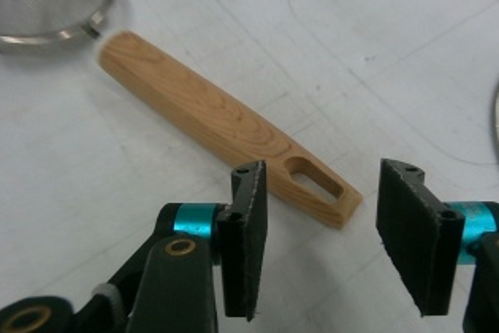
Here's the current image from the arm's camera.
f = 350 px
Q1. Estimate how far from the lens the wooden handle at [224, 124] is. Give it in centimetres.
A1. 12.8cm

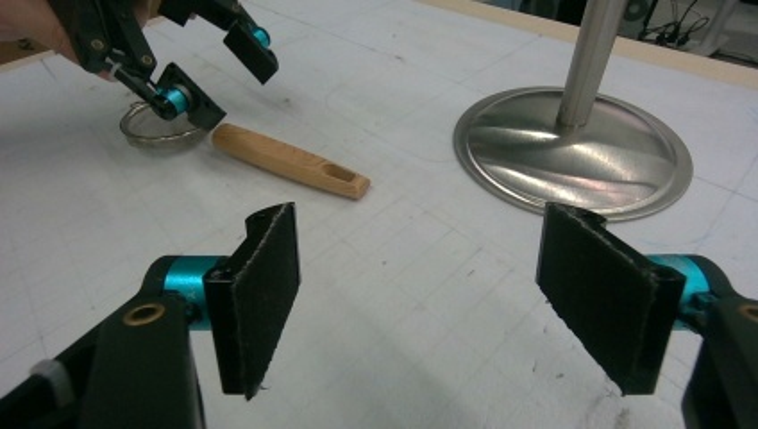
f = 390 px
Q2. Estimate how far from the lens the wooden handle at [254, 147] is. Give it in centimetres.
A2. 25.7cm

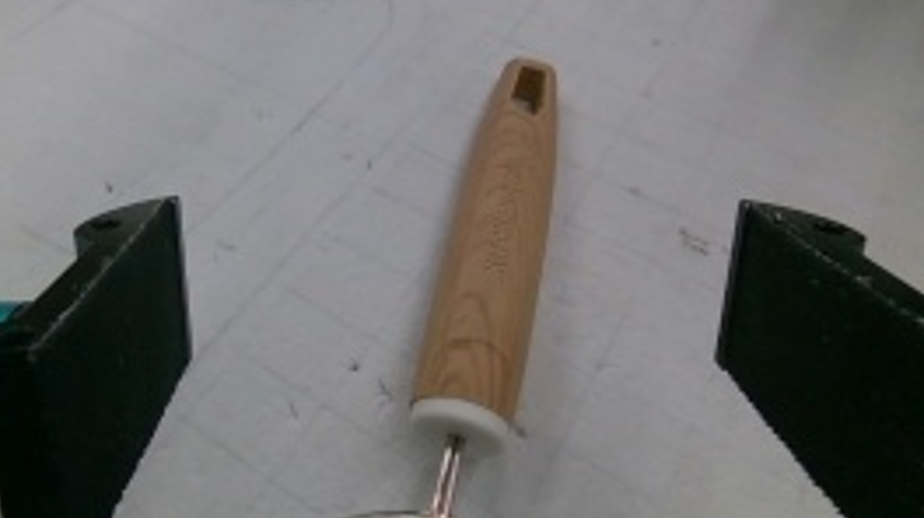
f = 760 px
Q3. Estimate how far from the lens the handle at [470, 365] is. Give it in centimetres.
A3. 15.3cm

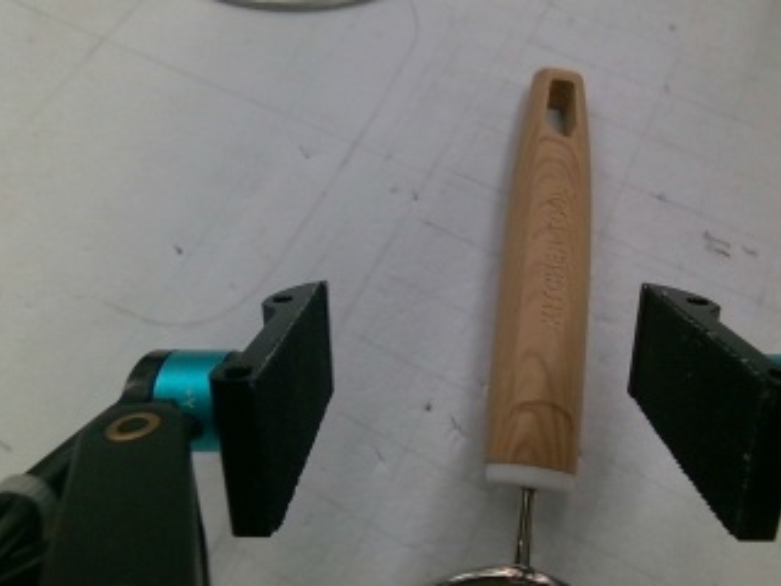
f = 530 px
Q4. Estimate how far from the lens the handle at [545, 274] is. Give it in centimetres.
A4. 13.2cm

